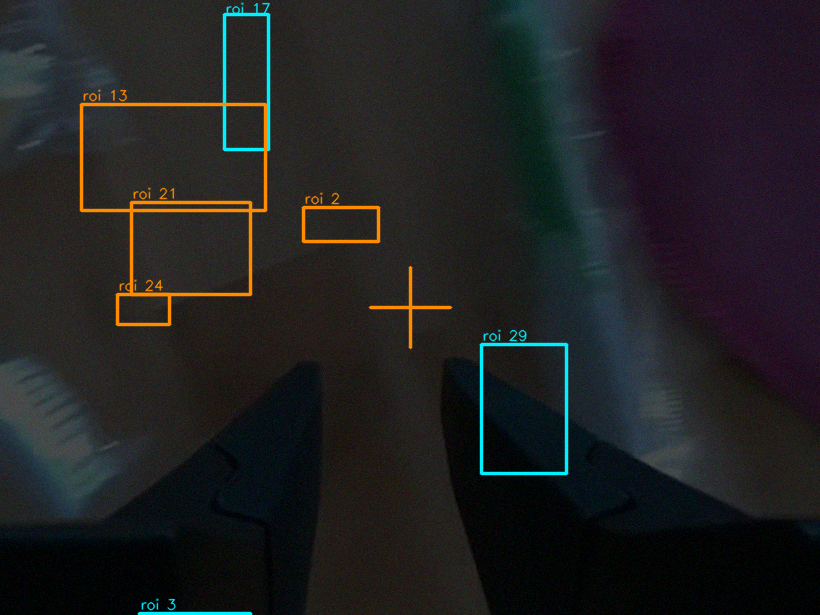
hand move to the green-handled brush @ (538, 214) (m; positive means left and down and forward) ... (-0.027, -0.024, 0.018)
